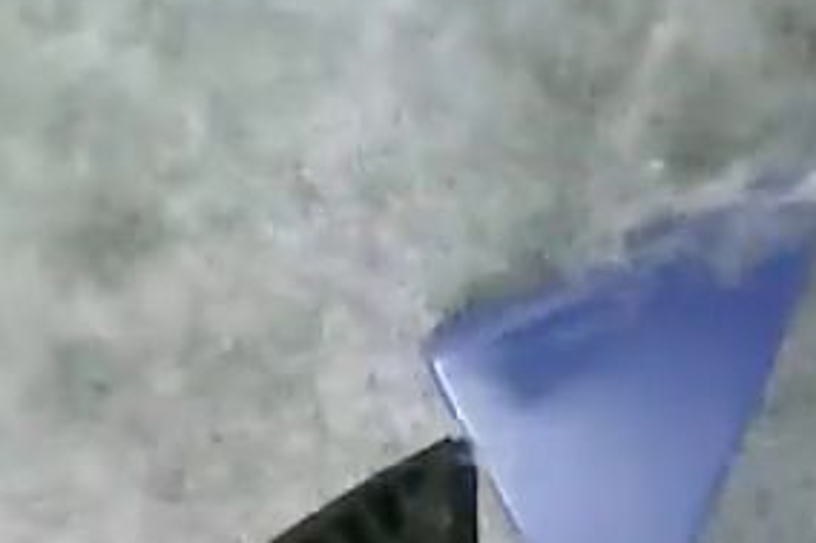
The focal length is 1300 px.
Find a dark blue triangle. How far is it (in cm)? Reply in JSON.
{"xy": [636, 412], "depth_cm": 13.8}
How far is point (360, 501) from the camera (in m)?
0.12
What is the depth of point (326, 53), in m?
0.14
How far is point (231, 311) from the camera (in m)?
0.14
